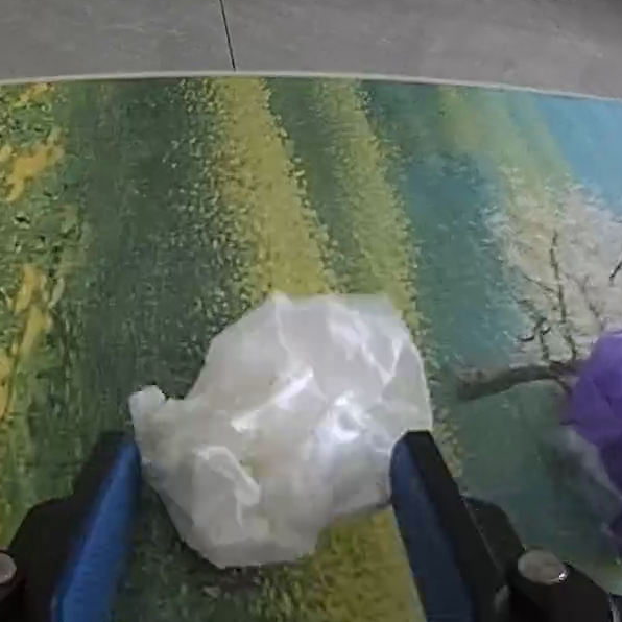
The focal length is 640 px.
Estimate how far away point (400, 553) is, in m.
0.131
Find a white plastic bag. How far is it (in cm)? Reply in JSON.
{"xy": [284, 434], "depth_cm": 11.9}
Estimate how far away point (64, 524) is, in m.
0.088
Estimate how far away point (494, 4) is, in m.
1.308
